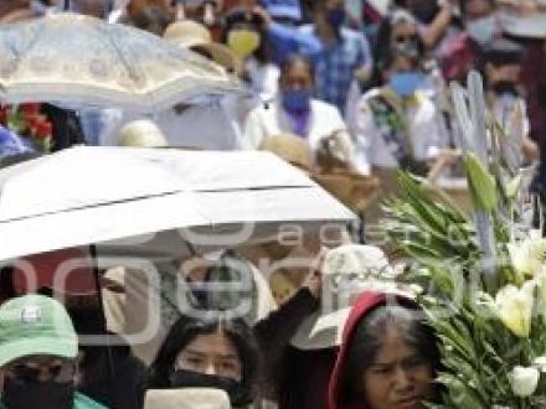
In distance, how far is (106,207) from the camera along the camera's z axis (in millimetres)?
7883

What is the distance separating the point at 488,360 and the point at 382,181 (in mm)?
9336

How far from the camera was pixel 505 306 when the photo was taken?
673 centimetres

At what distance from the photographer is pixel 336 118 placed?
15421mm

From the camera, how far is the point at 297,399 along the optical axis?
8202 millimetres

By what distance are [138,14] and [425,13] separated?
343cm

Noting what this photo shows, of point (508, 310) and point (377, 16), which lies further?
point (377, 16)

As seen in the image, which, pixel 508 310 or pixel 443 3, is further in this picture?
pixel 443 3

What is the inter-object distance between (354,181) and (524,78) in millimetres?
6896

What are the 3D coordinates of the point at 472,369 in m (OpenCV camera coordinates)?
(0.48, 0.40, 6.64)

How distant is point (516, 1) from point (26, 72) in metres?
9.34

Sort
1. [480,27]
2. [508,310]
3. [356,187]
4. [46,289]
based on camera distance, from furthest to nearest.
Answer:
[480,27], [356,187], [46,289], [508,310]

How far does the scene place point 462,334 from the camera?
672 centimetres

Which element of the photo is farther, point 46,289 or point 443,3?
point 443,3

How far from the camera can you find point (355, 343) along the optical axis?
6.75 meters

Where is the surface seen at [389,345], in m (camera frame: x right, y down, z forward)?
(0.28, 0.34, 6.72)

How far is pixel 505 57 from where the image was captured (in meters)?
17.8

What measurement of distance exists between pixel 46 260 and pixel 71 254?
12 cm

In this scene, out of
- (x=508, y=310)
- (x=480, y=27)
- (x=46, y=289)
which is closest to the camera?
(x=508, y=310)

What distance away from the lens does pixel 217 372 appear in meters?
7.38

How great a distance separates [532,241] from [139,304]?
246 centimetres

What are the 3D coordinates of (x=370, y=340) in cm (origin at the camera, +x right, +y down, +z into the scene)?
(24, 33, 671)

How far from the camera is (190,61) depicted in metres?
10.8
